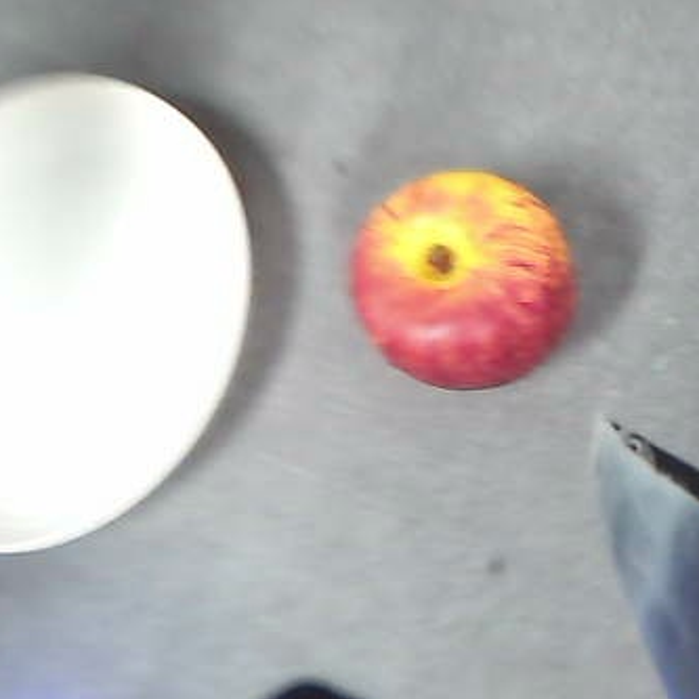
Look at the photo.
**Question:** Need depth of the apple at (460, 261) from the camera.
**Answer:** Roughly 29.3 centimetres

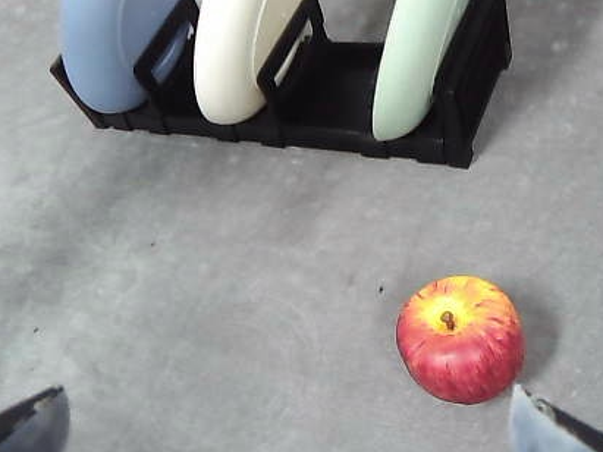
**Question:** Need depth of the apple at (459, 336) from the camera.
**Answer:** Roughly 36.8 centimetres

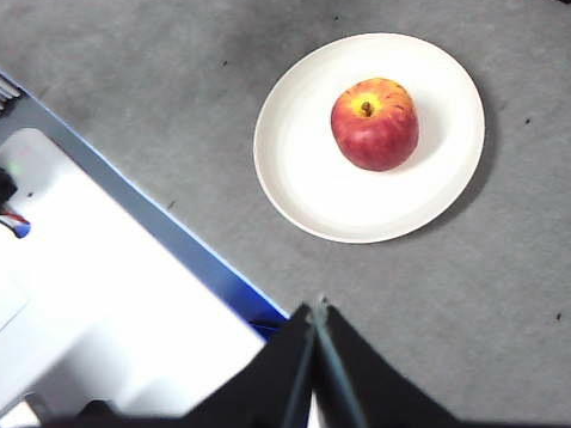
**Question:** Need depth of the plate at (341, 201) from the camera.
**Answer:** Roughly 47.1 centimetres

